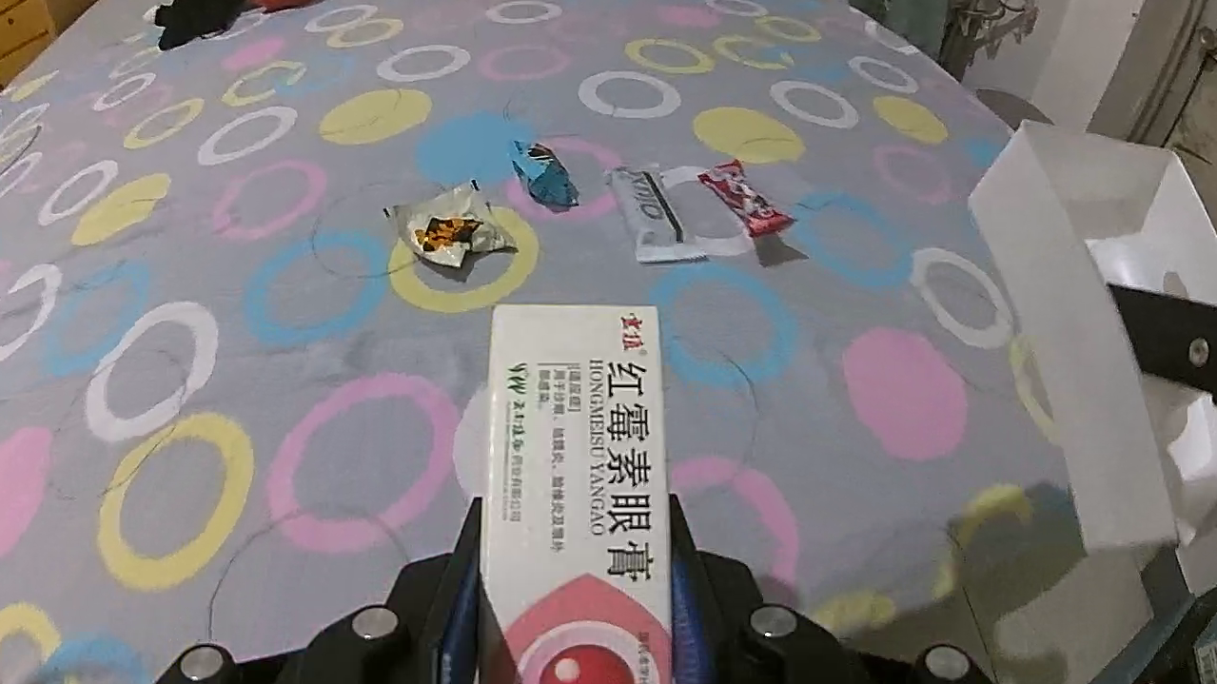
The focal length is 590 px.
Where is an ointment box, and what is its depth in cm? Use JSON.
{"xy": [577, 564], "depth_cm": 9.4}
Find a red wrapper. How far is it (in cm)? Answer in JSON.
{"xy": [748, 198], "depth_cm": 39.0}
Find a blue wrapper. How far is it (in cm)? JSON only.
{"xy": [548, 184], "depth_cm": 41.1}
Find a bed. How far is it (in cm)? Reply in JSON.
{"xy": [353, 336], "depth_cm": 33.3}
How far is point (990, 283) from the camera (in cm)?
40.3
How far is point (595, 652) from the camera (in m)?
0.09
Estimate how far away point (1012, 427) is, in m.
0.32
